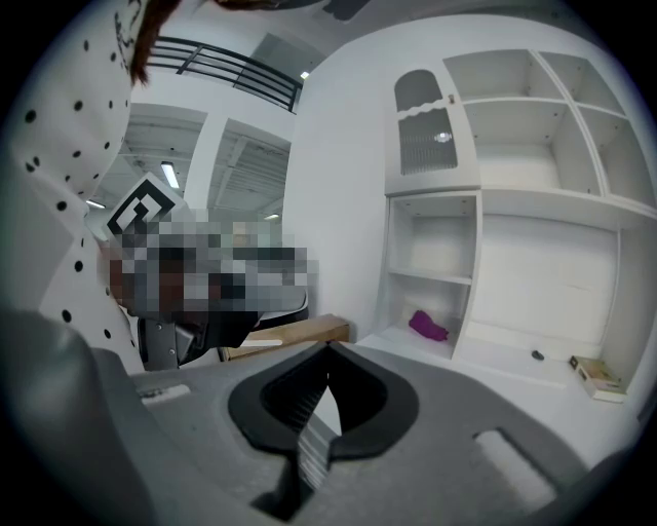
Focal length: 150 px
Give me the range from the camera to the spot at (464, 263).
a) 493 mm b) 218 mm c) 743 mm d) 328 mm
a)
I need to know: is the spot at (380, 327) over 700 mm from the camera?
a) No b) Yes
a)
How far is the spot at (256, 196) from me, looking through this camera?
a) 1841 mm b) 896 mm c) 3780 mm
c)
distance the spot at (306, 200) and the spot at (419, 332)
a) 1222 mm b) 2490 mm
a)
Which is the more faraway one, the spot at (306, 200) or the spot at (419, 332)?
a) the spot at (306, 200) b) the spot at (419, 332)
a)
